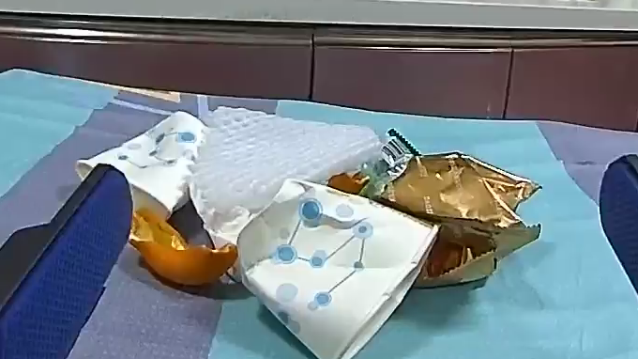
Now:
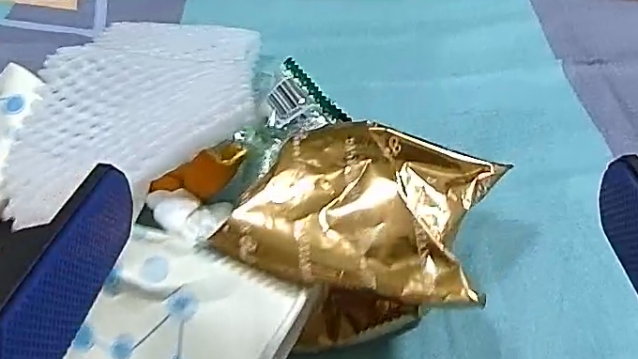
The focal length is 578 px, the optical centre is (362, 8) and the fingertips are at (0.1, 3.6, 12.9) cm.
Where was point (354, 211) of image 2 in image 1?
[457, 191]
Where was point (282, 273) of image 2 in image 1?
[421, 215]
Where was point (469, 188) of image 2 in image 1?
[519, 193]
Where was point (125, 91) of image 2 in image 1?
[282, 134]
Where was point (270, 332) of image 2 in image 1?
[417, 246]
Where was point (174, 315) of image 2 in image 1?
[356, 236]
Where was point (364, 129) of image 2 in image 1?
[458, 154]
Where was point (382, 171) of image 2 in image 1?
[472, 173]
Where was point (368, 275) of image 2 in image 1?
[468, 221]
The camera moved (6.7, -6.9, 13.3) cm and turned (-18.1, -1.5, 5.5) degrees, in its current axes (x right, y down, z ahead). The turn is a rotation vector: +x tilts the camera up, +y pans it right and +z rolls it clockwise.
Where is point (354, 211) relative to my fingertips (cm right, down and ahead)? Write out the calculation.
Match in image 1: (457, 191)
Lens distortion: small
With the camera's turn undone = (457, 191) rotated by (18.1, 1.5, -5.5) degrees = (476, -7)
Parallax in y = -7 - 211 = -218 px
Pixels from centre = -7 - 8 = -15 px
Depth = (focal length * move down - pixels from centre * move ahead) / parallax = (578 * (-6.9) - (-15) * 13.3) / (-218) = (-3988.2 - (-199.5)) / (-218) = -3788.7 / (-218) = 17.4 cm
Right of the camera: about -0.3 cm
Down from the camera: about 6.4 cm
From the fingertips = (right, down, depth) - fingertips = (-0.3, 6.4, 17.4) - (0.1, 3.6, 12.9) = (-0.4, 2.8, 4.5) cm
Is that point where the fingertips would close? no
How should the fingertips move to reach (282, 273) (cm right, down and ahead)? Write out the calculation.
Match in image 1: (421, 215)
Lens distortion: large, but it mostly cancels out here
With the camera's turn undone = (421, 215) rotated by (18.1, 1.5, -5.5) degrees = (443, 18)
Parallax in y = 18 - 273 = -255 px
Pixels from centre = 18 - 8 = 10 px
Depth = (focal length * move down - pixels from centre * move ahead) / parallax = (578 * (-6.9) - 10 * 13.3) / (-255) = (-3988.2 - 133) / (-255) = -4121.2 / (-255) = 16.2 cm
Right of the camera: about -2.4 cm
Down from the camera: about 8.0 cm
From the fingertips = (right, down, depth) - fingertips = (-2.4, 8.0, 16.2) - (0.1, 3.6, 12.9) = (-2.5, 4.4, 3.3) cm
Is that point where the fingertips would close? no
